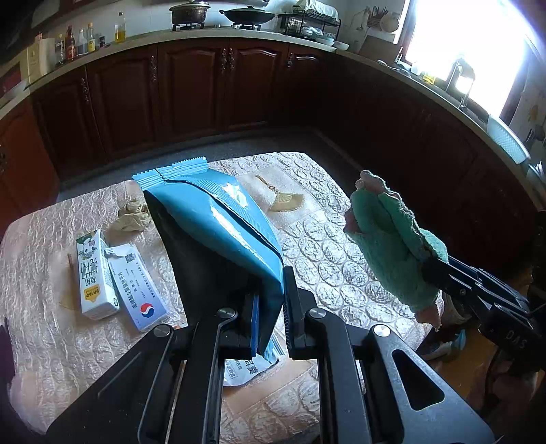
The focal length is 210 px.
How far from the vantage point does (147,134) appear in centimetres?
106.1

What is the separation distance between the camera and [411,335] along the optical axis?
7.63 inches

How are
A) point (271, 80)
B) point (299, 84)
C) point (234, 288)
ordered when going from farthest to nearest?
point (299, 84)
point (271, 80)
point (234, 288)

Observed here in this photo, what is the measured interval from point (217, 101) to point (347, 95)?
36.12 inches

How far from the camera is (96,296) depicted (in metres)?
0.176

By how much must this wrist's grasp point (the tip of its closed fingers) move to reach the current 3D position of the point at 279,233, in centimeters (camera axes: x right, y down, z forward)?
(1.5, -2.0, 19.4)

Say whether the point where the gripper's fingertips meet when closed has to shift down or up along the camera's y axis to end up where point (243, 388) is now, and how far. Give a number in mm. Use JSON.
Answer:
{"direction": "down", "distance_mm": 131}

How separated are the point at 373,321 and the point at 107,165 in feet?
4.978

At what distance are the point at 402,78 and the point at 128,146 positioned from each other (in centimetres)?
170.9

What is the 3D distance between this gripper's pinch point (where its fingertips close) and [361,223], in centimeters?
7.9

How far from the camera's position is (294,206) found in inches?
14.30

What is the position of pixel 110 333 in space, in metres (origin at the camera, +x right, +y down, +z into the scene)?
(-0.203, 0.139, 0.182)

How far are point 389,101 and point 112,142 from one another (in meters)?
1.722

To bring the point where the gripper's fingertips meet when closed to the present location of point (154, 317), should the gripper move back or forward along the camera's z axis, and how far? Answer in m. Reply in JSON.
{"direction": "forward", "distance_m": 0.070}

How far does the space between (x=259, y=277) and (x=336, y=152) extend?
1691 millimetres

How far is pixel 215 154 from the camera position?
131.9cm

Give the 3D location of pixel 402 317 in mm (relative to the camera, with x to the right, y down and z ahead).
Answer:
(173, 122, 217)

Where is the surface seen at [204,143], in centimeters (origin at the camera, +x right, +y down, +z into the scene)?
(-45.9, -55.8, 133.8)

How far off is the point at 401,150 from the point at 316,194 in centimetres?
107.0

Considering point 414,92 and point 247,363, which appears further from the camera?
point 414,92

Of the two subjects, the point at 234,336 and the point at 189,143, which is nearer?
the point at 234,336

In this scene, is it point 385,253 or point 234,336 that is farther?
point 385,253

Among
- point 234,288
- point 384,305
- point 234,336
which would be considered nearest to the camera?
point 234,336

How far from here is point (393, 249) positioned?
13.6cm

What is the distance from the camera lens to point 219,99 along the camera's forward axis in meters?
1.138

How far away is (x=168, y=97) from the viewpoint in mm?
957

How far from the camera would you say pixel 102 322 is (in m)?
0.187
